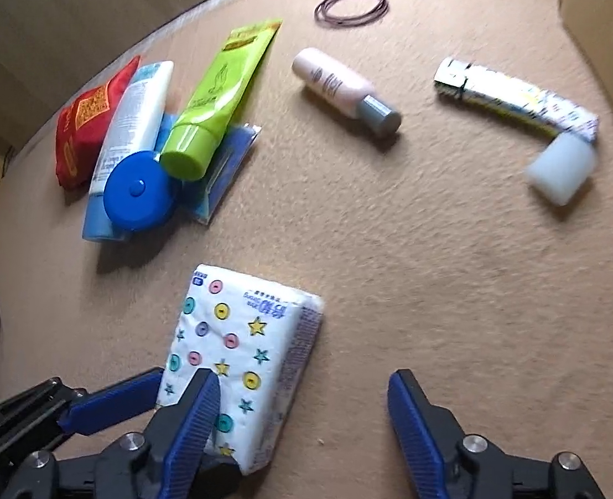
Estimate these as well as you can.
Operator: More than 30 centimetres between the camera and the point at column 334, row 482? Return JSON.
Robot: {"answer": false}
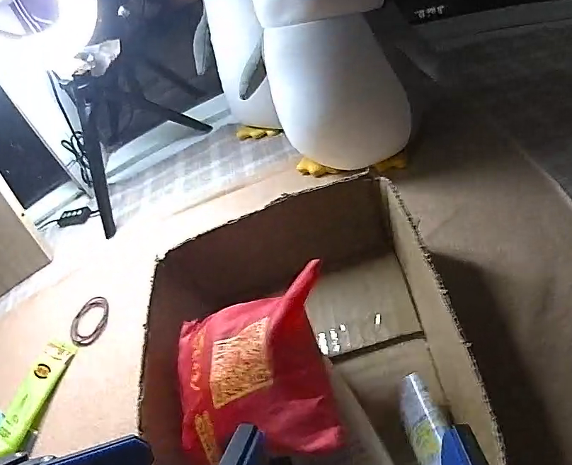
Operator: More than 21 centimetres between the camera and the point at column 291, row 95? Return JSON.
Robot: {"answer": true}
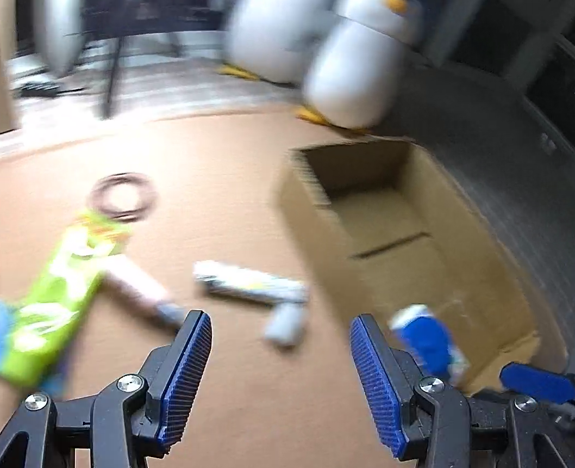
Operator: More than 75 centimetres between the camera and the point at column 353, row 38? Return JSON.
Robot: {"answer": false}
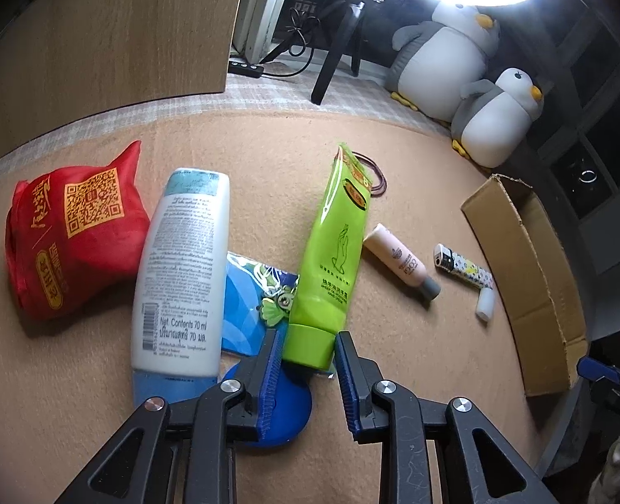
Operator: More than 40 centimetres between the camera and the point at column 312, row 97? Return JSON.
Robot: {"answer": false}
